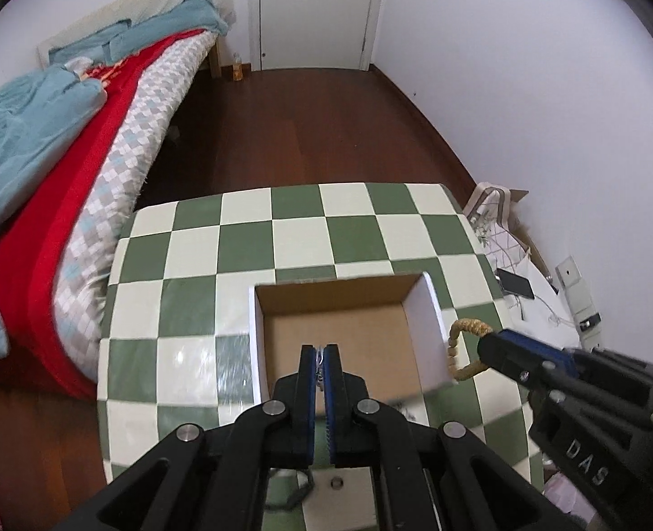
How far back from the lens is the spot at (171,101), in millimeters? Seen from the camera, the spot at (171,101) lies at a depth of 643mm.
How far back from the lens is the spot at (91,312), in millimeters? Seen from the camera, the spot at (91,312) lies at a depth of 287mm.
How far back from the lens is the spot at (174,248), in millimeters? Seen from the camera, the spot at (174,248) lies at a depth of 347mm.
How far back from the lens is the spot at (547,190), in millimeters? Seen from the camera, the spot at (547,190) lies at a depth of 698mm.
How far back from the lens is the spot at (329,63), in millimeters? Seen from the camera, the spot at (329,63) lies at a depth of 1803mm.
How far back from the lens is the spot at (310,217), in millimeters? Seen from the camera, the spot at (310,217) lies at a depth of 395mm.
